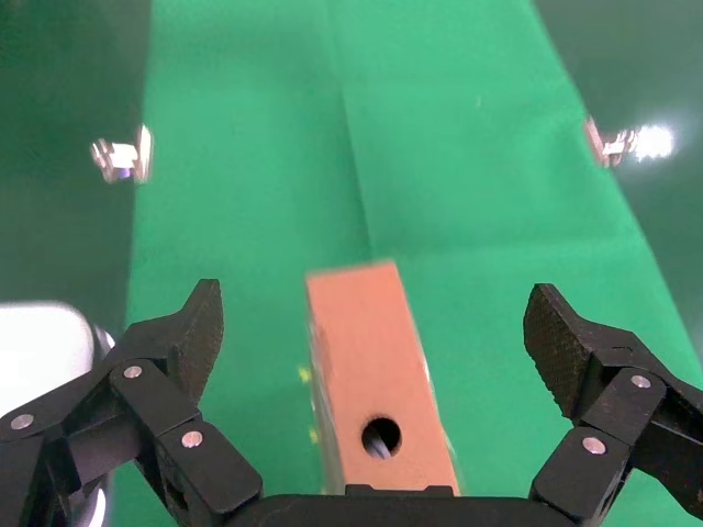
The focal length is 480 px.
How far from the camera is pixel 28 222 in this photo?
59.8 cm

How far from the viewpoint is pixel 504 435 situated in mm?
477

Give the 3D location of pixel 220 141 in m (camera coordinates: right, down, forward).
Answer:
(-0.178, -0.166, 0.649)

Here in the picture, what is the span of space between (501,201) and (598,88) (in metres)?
0.255

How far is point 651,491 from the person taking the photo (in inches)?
17.88

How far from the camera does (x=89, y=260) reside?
22.48 inches

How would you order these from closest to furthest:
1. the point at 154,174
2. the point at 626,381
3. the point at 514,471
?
the point at 626,381, the point at 514,471, the point at 154,174

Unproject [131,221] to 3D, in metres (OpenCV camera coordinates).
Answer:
(-0.276, -0.053, 0.595)

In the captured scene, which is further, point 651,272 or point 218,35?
point 218,35

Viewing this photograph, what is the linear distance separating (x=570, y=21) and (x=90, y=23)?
0.763m

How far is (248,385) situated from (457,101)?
0.478 metres

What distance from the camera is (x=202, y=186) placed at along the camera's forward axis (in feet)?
2.022

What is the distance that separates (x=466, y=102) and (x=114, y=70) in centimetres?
52.2

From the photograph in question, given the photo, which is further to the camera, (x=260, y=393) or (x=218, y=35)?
(x=218, y=35)

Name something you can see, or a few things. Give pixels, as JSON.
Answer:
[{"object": "box", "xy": [368, 374]}]

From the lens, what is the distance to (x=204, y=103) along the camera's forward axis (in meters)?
0.681

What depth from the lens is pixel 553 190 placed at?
61.2cm

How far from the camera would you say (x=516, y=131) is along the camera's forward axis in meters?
0.657
